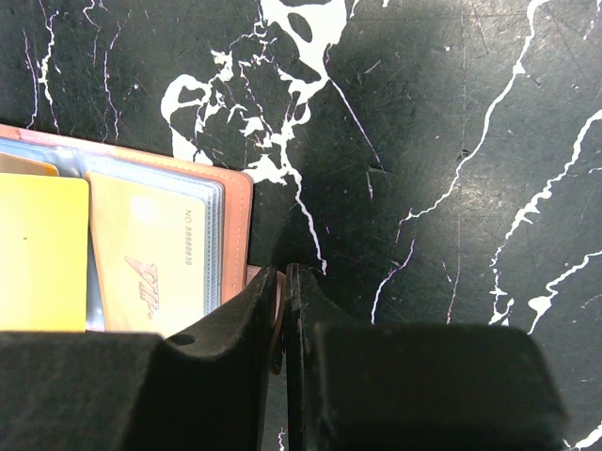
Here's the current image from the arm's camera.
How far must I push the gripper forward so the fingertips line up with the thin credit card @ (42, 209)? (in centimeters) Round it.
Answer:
2 cm
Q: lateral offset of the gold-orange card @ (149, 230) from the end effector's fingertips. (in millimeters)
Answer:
left by 54 mm
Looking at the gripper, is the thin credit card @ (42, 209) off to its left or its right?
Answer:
left
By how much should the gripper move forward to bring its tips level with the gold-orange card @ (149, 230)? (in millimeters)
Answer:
14 mm
